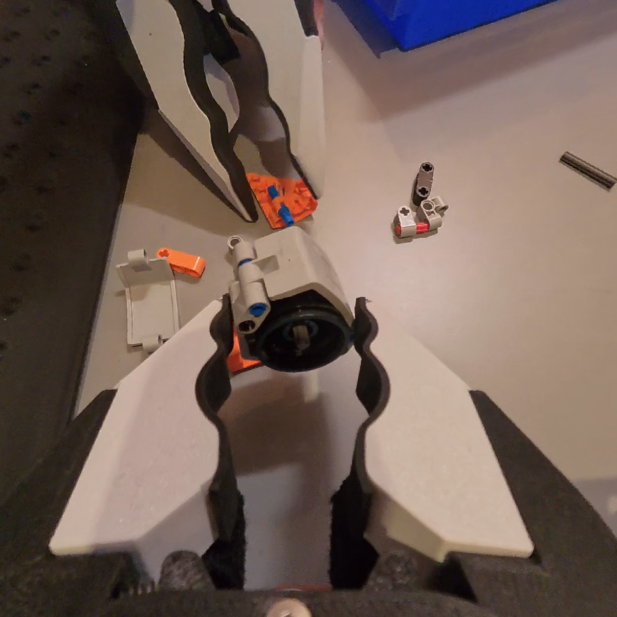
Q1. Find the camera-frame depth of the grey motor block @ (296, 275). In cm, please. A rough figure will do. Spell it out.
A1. twelve centimetres

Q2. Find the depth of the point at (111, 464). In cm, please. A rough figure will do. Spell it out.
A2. seven centimetres

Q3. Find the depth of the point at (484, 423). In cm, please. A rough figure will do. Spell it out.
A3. eight centimetres

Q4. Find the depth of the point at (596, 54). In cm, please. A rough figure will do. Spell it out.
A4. twenty-nine centimetres

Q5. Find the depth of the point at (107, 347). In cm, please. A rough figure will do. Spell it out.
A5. nineteen centimetres

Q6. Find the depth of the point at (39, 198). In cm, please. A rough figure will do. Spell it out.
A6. twenty centimetres

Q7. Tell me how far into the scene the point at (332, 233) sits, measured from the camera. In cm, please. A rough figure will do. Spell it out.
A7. twenty-two centimetres

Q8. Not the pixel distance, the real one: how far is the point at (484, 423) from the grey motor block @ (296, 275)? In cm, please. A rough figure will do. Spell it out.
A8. six centimetres

